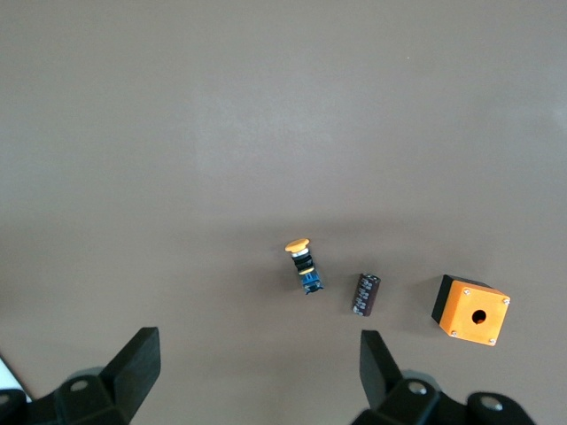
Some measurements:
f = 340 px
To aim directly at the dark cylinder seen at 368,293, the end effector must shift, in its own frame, down.
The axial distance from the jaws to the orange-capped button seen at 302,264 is 13.8 inches.
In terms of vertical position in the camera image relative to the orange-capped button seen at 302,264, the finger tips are further down.
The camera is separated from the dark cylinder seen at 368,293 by 20.7 inches.
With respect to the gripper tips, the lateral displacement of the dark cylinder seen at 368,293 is 5.5 inches to the right.
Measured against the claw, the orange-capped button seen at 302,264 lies right.
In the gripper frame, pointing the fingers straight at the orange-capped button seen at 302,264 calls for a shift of 1.6 inches to the right and 2.3 inches down.
